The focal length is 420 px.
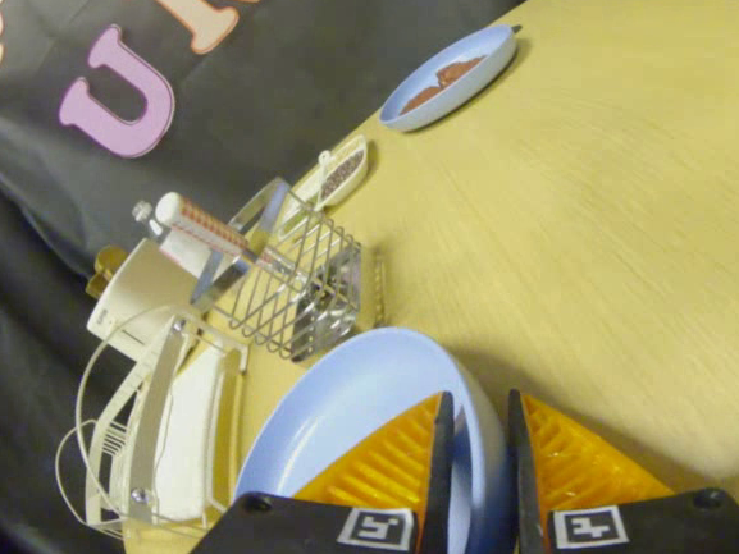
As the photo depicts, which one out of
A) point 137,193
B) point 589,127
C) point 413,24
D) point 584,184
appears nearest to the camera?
point 584,184

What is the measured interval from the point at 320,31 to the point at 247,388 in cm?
73.9

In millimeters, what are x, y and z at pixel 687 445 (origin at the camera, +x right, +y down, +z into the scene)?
(90, 64, 92)

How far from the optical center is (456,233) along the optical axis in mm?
266

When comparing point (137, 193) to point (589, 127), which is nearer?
point (589, 127)

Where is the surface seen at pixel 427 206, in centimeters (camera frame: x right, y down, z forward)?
(4.4, -6.2, 31.9)

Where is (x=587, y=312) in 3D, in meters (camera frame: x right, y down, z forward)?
(0.088, 0.019, 0.155)

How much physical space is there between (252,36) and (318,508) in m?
0.906

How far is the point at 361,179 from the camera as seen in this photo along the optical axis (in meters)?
0.471

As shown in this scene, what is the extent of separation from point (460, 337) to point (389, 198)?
0.211 meters

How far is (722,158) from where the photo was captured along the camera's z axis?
0.133m

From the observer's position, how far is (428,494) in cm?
8.9

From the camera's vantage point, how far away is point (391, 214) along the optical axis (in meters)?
0.358

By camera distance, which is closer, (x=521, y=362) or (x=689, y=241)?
(x=689, y=241)

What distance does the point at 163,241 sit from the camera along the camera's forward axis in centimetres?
52.9

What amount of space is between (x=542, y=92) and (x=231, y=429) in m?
0.441

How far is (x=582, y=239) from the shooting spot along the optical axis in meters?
0.180

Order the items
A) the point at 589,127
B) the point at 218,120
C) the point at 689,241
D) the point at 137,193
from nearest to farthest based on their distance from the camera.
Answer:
the point at 689,241 < the point at 589,127 < the point at 218,120 < the point at 137,193

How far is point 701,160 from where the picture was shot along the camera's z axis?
0.471ft

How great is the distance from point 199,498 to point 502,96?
1.652ft

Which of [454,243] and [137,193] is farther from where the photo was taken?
[137,193]

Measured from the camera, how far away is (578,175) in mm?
209

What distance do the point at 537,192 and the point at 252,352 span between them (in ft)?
1.051
